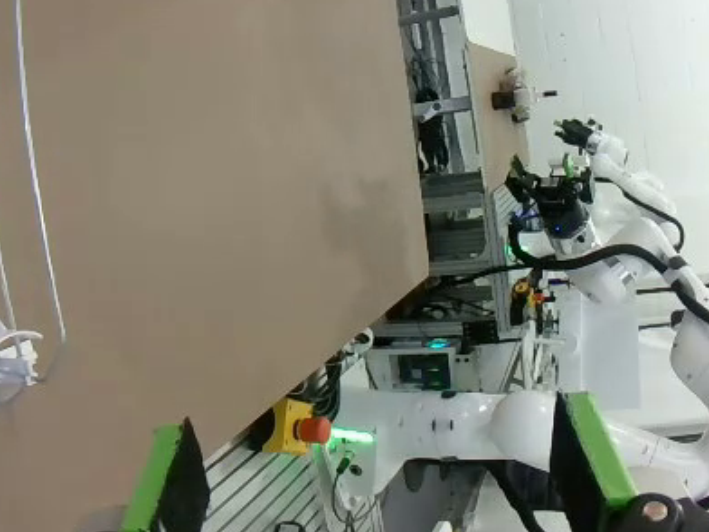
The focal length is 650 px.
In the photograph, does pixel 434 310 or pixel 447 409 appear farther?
pixel 434 310

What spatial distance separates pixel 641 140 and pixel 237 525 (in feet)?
12.42

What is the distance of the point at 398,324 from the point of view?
315.8cm

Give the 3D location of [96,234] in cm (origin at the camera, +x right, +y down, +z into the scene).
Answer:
(-19.9, -2.3, 47.8)

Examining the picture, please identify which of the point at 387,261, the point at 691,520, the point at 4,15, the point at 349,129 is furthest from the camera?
the point at 387,261

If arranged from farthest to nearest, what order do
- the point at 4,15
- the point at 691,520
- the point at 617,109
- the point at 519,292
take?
the point at 617,109 > the point at 519,292 > the point at 4,15 > the point at 691,520

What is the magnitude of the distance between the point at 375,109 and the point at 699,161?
3.46 m

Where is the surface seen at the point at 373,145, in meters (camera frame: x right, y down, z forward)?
(0.030, -0.190, 1.019)

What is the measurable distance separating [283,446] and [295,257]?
0.931ft

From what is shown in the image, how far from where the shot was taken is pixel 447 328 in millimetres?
3039

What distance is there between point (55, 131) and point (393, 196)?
2.329 feet

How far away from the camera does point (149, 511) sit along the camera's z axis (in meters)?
0.12

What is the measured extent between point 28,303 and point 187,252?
0.19 m

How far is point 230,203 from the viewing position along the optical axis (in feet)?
2.13

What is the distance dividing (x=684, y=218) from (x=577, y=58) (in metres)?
1.24

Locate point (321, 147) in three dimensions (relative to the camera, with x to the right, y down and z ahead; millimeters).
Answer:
(-44, -155, 847)

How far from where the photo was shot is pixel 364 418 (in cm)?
107.4

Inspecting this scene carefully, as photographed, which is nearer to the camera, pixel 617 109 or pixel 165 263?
pixel 165 263

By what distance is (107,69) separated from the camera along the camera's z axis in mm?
489

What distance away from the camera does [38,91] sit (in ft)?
1.39

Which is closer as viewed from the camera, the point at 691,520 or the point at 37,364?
the point at 691,520

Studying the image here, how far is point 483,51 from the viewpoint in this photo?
2695 mm

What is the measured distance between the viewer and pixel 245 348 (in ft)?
2.17
